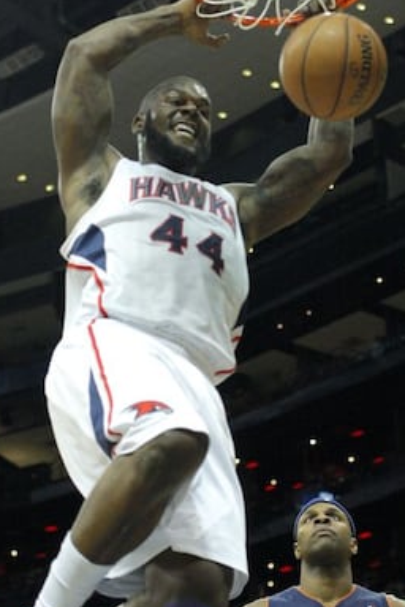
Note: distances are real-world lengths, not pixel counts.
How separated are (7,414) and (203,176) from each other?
22.4ft

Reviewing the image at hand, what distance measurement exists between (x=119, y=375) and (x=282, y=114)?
26.4 metres

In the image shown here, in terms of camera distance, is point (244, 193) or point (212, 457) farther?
point (244, 193)

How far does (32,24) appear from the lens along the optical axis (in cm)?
2706

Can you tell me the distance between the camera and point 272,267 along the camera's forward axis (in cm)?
2962

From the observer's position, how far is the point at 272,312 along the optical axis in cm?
2922

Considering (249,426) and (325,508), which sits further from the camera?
(249,426)

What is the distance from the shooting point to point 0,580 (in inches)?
1142

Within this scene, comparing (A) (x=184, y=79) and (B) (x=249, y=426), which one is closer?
(A) (x=184, y=79)

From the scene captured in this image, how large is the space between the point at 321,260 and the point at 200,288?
2468cm

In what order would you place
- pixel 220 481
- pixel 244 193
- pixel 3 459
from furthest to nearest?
pixel 3 459, pixel 244 193, pixel 220 481

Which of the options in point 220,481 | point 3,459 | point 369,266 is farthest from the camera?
point 3,459

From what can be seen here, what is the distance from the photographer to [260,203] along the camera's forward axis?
4957 mm

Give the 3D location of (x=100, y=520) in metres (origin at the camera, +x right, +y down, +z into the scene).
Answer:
(-0.25, 0.53, 3.82)

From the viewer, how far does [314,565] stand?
5.09m

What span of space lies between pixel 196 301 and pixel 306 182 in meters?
0.84

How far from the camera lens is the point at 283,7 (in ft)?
20.0

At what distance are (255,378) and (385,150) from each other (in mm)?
5692

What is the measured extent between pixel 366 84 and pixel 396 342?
22.2 metres

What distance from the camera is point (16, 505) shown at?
30.0 m

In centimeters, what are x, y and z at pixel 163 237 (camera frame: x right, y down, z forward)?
(-11, -19, 443)

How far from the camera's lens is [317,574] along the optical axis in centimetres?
509

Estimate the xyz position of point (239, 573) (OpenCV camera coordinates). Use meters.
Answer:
(0.10, 0.71, 4.15)
